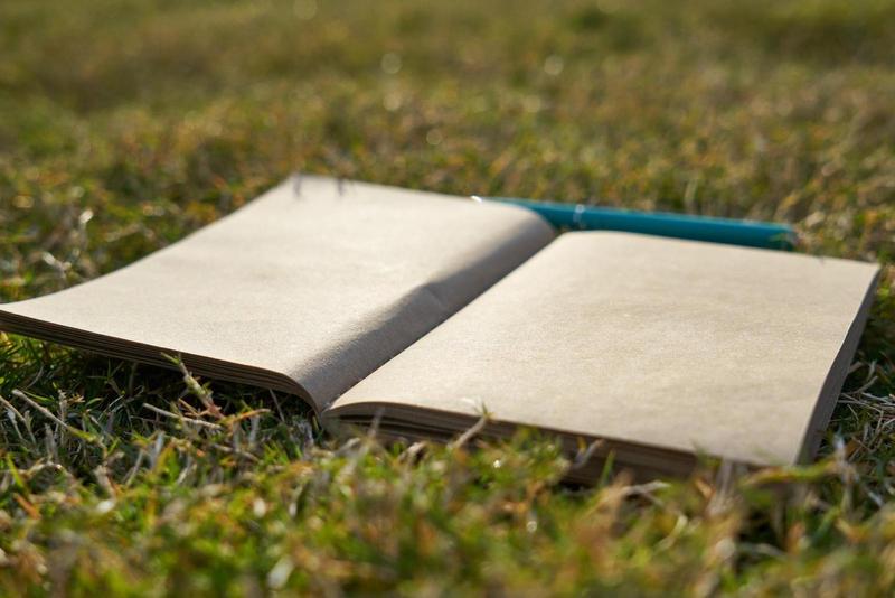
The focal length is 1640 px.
[request] Based on this photo, what's the distance between the teal pen located at (659, 223) and the right page located at (641, 353)? Roughly is fine.
[reply] 15cm
[request] Based on this photo, what's the distance between the surface at (303, 232) and the surface at (725, 315)? Roughly is fine.
[reply] 16cm
[request] Based on this photo, what's the distance between the surface at (132, 393) and the surface at (587, 466)? Roughly is fine.
[reply] 15cm
[request] Find the distance between the right page located at (641, 353) and the camera. Roughly is fine.
[reply] 47cm
[request] Please report the distance between the lens and the teal pen located at (659, 223). Roughly is fine.
[reply] 62cm
[request] what is distance of the surface at (587, 466) to the camera
Roughly is fine.
[reply] 44cm
[request] Depth of the surface at (132, 393) from the viewer? Roughly is fine.
[reply] 51cm
